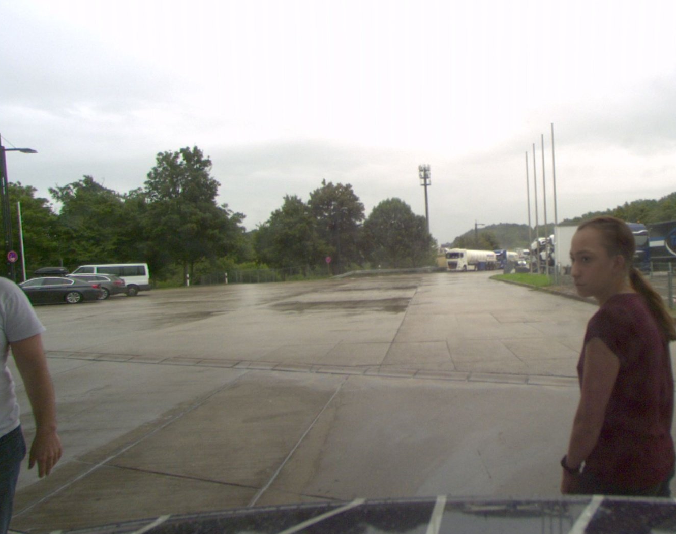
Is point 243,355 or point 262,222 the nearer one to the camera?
point 243,355

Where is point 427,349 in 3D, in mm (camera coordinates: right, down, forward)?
(1742, 1558, 8595)

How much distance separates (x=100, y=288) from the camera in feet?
88.7

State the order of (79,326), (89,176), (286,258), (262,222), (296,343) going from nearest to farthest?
(296,343)
(79,326)
(286,258)
(262,222)
(89,176)

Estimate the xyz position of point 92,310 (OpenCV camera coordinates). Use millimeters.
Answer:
(-9822, 1828, 22312)

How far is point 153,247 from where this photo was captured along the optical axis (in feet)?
149

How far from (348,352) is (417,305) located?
8.25 meters

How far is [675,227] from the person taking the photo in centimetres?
2783

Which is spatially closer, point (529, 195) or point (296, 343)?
point (296, 343)

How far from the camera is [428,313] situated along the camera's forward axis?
14066 mm

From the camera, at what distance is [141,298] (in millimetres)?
29758

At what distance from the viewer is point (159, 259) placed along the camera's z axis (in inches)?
1824

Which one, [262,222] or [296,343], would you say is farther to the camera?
[262,222]

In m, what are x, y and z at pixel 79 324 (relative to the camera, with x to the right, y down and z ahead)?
(-7.75, 1.81, 16.81)

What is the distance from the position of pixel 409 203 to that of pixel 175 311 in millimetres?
51550

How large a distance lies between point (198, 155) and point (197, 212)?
254 inches

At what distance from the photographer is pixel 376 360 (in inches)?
308

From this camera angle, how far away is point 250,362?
332 inches

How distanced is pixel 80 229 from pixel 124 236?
332 cm

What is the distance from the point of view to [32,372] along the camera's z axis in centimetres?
923

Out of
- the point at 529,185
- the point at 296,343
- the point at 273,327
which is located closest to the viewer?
the point at 296,343

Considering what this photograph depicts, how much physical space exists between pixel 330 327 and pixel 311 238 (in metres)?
45.1

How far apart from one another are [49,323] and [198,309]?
4.53m
